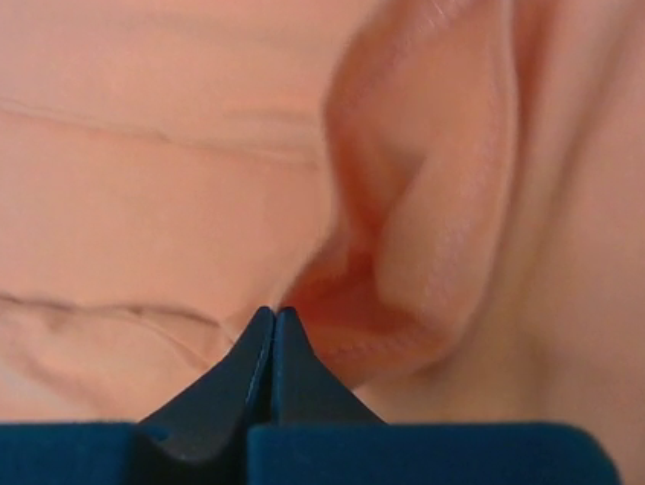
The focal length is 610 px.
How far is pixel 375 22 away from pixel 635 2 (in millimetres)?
61

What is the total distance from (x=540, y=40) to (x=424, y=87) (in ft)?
0.098

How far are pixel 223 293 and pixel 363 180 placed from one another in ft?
0.242

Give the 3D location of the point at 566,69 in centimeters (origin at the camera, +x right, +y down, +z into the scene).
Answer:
(5.7, -4.1, 14.3)

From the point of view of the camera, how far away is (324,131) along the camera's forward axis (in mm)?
171

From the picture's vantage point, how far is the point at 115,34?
212 millimetres

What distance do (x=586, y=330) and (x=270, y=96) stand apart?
0.361 feet

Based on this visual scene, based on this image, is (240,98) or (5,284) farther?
(5,284)

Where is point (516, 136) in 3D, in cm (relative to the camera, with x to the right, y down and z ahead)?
(4.7, -2.6, 14.8)

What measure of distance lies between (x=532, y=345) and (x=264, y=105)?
0.340 ft

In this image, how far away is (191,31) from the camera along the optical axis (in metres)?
0.196

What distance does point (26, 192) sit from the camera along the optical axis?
0.834 feet

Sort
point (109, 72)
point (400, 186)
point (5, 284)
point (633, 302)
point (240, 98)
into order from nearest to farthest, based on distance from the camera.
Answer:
point (633, 302) → point (400, 186) → point (240, 98) → point (109, 72) → point (5, 284)

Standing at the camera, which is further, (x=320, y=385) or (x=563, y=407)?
(x=563, y=407)

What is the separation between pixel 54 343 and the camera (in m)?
0.251

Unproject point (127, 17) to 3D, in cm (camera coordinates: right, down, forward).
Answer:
(-6.9, -7.9, 20.8)

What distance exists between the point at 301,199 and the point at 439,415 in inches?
3.07

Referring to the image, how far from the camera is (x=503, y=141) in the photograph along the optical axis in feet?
0.490

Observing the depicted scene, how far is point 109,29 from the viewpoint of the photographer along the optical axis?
21.3cm

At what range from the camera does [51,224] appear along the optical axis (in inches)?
9.83

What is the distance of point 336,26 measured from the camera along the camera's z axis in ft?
0.570

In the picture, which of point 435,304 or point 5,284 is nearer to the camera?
point 435,304

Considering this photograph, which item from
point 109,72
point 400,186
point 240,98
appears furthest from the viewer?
point 109,72
